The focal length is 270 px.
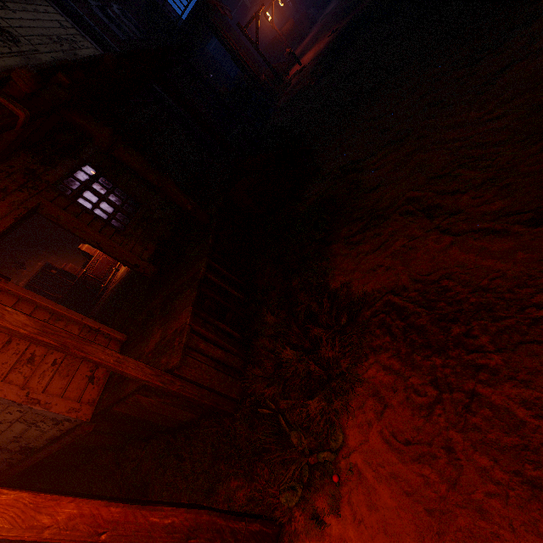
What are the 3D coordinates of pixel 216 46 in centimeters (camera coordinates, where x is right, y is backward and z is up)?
(-539, -2677, 2221)

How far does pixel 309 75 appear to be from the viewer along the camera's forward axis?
11.4m

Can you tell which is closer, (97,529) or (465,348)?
(97,529)

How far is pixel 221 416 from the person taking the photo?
3.19 metres

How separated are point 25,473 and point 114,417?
15.2 feet

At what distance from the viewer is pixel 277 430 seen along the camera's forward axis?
2643 mm

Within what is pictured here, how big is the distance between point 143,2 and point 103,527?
23010 millimetres

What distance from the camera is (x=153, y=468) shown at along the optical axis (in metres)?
3.70

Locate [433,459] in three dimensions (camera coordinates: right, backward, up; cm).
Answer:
(103, -173, -120)

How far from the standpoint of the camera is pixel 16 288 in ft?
11.9

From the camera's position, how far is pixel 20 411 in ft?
11.0

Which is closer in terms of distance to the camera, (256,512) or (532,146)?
(256,512)

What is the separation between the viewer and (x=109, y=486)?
421 centimetres

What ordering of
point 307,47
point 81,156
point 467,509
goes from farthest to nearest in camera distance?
point 307,47, point 81,156, point 467,509

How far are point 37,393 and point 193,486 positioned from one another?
7.27 feet

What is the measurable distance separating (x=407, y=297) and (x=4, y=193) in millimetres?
5890

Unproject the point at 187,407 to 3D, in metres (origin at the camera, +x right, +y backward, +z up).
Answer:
(-1.02, -3.31, -1.66)

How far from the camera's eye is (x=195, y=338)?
124 inches

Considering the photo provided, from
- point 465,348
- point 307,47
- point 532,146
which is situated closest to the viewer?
point 465,348

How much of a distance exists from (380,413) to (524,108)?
3.33m

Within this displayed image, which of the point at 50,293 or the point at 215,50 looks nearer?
the point at 50,293

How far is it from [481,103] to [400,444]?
152 inches

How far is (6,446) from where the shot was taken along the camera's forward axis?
428 cm
